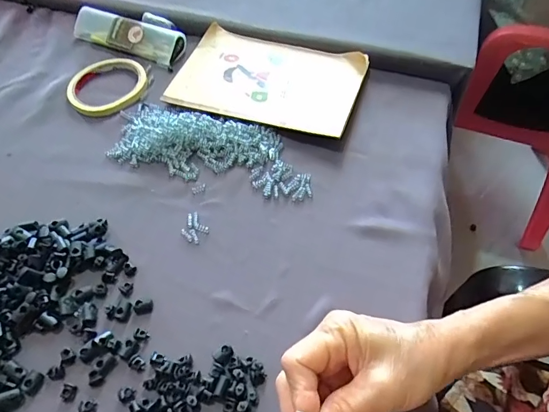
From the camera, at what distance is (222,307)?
1.106 ft

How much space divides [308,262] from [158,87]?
0.290 m

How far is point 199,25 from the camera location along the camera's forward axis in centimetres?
56.2

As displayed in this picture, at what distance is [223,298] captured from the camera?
0.342 metres

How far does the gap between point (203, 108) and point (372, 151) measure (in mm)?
191

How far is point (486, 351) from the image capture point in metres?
0.273

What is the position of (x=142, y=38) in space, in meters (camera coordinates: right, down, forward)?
(-0.171, -0.216, 0.546)

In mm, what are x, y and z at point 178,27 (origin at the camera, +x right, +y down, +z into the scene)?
(-130, -242, 570)

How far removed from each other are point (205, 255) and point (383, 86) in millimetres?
300

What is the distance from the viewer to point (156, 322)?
13.02 inches

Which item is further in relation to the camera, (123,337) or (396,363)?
(123,337)

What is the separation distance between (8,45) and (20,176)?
0.261 m

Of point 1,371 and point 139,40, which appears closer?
point 1,371

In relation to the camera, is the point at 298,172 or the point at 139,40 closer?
the point at 298,172

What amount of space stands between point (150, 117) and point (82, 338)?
0.242 meters

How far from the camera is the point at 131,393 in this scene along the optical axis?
295 mm

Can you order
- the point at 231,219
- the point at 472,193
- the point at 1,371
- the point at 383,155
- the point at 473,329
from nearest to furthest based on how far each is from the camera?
the point at 473,329 → the point at 1,371 → the point at 231,219 → the point at 383,155 → the point at 472,193

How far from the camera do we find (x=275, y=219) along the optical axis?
1.270 feet

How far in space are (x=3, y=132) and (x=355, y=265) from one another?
0.402m

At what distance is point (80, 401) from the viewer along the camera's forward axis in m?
0.295

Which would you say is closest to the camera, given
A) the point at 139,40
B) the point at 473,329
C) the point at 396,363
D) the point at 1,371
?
the point at 396,363

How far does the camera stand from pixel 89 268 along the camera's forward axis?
0.360 metres

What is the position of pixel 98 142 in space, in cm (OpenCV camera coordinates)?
(-18.8, -6.8, 45.0)
